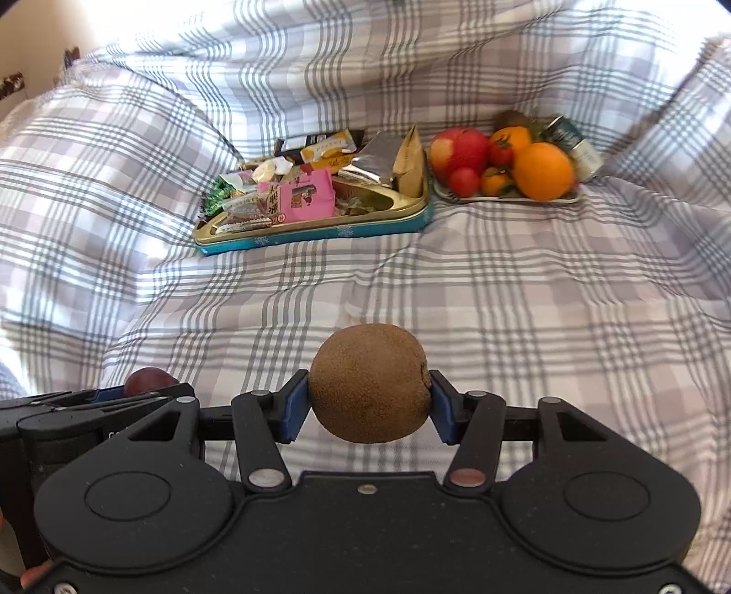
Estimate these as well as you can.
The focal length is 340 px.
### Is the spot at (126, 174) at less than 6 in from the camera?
no

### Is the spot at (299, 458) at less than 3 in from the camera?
no

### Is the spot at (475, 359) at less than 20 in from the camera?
yes

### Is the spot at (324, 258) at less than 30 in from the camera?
yes

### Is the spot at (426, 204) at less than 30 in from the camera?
yes

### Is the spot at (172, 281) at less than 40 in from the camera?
yes

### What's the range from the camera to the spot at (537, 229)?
around 13.0 in

